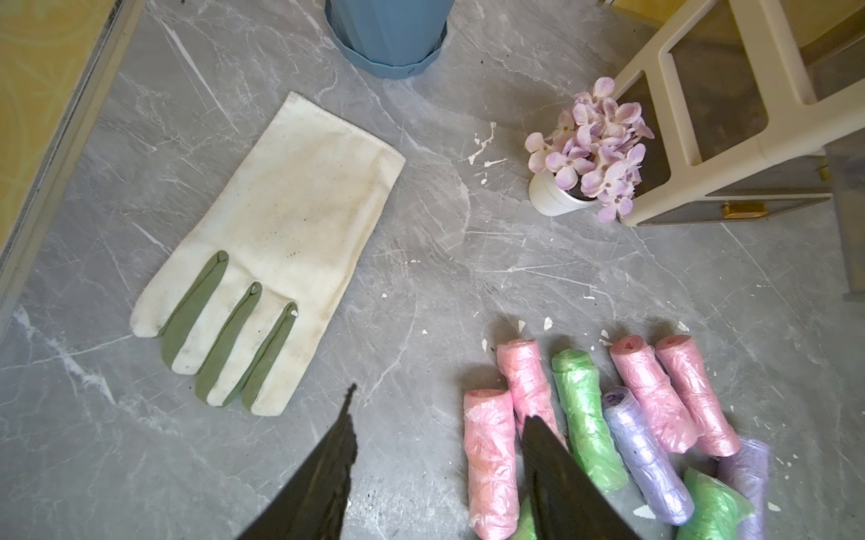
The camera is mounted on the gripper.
To bring the pink roll seen at x=677, y=351 to the glove seen at x=239, y=300, should the robot move it toward the left or the right side of the image?
1. left
2. right
1
The pink roll seen at x=677, y=351 is the goal: which vertical direction on screen gets the purple roll seen at x=665, y=493 there?
1. down
2. up
2
Compared to the purple roll seen at x=665, y=493, is the glove seen at x=239, y=300 down or up on screen?
1. up
2. down
1
Where the glove seen at x=239, y=300 is the reference, is the purple roll seen at x=665, y=493 right or left of it in the photo?
1. left
2. right
2
